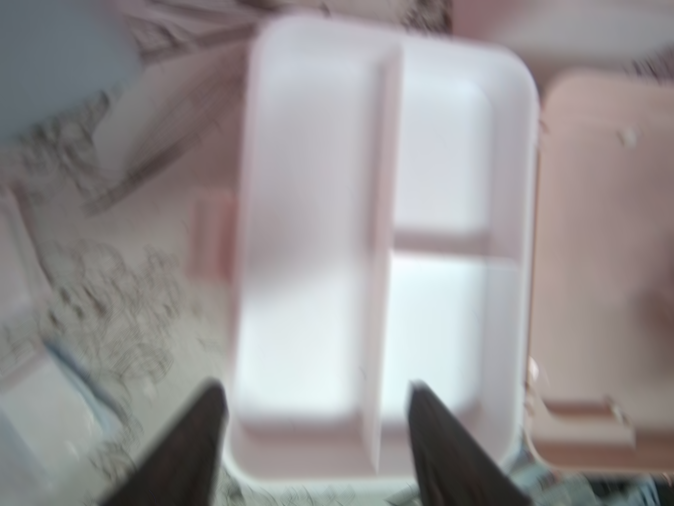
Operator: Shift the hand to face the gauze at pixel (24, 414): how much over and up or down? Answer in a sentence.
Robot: Depth aside, aligning with the gauze at pixel (24, 414) needs a move of 22.9 cm to the left and 14.0 cm down.
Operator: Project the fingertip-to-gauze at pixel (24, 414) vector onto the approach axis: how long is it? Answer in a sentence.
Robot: The forward distance from the fingertips along the tool axis to the gauze at pixel (24, 414) is 8.8 cm.
